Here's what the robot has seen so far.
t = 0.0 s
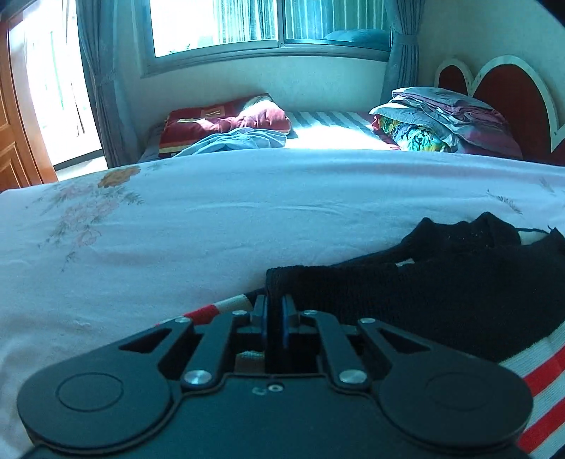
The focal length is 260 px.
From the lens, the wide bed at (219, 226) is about 224 millimetres away.
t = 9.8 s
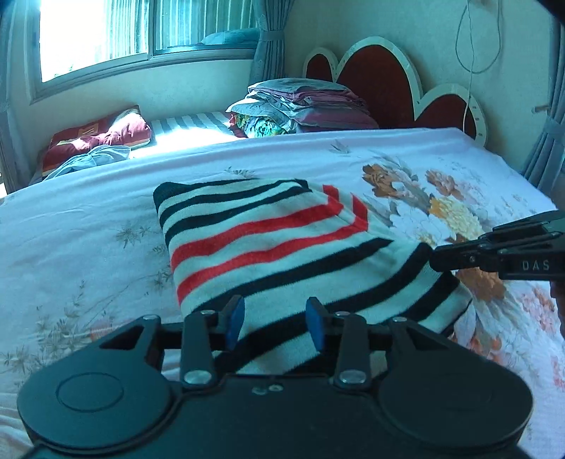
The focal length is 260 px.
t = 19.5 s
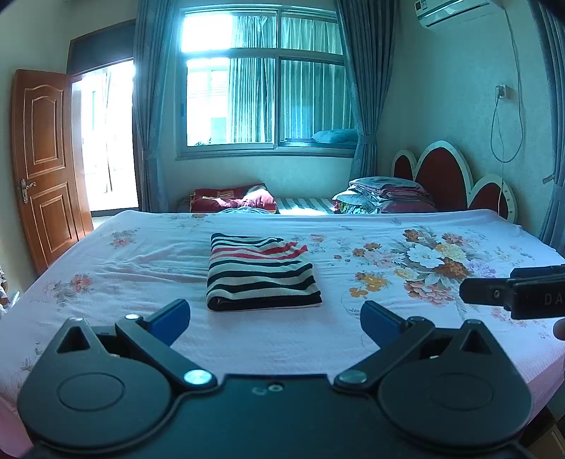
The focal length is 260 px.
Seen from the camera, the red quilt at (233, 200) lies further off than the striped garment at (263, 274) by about 1462 millimetres.
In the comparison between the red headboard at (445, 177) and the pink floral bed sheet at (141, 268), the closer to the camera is the pink floral bed sheet.
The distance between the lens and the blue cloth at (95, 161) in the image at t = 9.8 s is 632 millimetres.
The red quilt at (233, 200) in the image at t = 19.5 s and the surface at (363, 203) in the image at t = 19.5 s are 962 millimetres apart.
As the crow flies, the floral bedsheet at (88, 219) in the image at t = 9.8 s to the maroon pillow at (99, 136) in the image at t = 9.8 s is 1150 millimetres.
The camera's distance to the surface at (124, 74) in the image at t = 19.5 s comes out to 2850 millimetres.
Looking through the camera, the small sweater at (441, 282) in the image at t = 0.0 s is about 159 millimetres away.
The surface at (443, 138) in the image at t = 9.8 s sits 661 millimetres from the camera.
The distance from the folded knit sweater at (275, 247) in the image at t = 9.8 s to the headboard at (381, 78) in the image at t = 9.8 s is 1456 millimetres.
